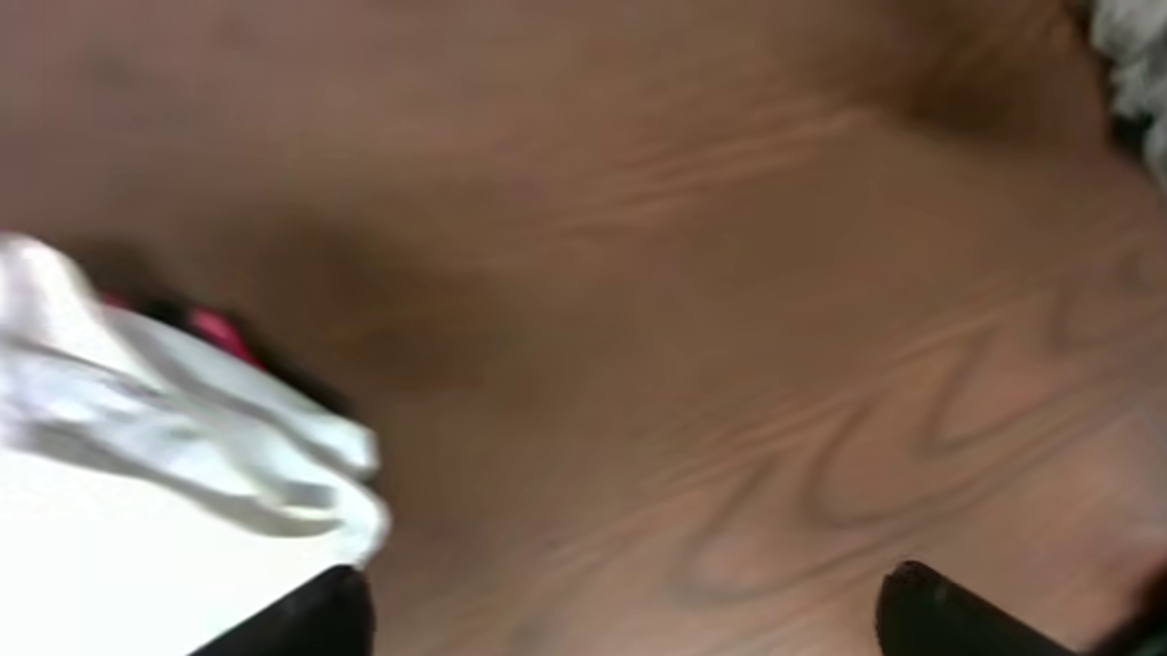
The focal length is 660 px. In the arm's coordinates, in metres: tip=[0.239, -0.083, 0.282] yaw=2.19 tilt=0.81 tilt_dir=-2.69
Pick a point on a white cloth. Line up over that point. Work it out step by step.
White cloth: pixel (170, 497)
Where the gripper would land: (534, 593)
Gap right in the image: about -0.145 m
Gap up in the image: about 0.033 m
Image right, in the arm's axes = (cos(yaw), sin(yaw)) = (cos(2.19), sin(2.19)) = (-0.580, 0.814)
Image up, in the arm's axes = (-sin(yaw), cos(yaw)) = (-0.814, -0.580)
Move = gap right * image right + gap up * image up = -0.145 * (-0.580, 0.814) + 0.033 * (-0.814, -0.580) = (0.057, -0.137) m
Goal = tip + move = (0.239, -0.083) + (0.057, -0.137) = (0.296, -0.220) m
Length of the move = sqrt(0.057^2 + (-0.137)^2) = 0.148 m
Lined up already (within 0.02 m)? 0.148 >= 0.02, so no
